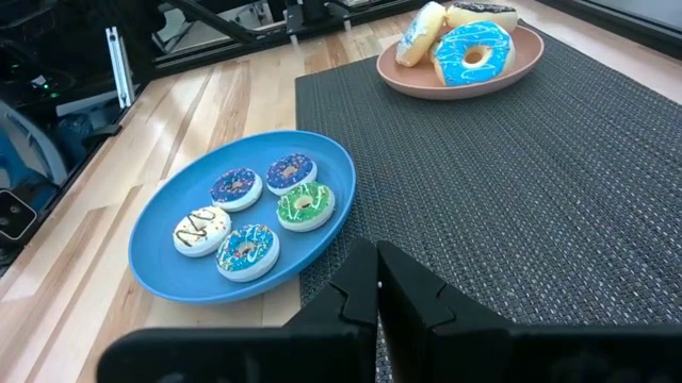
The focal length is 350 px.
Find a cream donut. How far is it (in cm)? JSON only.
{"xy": [203, 229], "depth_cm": 29.0}
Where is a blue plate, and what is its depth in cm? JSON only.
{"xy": [183, 278], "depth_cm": 26.6}
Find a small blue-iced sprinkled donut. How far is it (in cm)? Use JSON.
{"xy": [247, 255], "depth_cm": 25.7}
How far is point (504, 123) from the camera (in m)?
0.34
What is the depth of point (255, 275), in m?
0.25
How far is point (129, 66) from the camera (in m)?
0.67
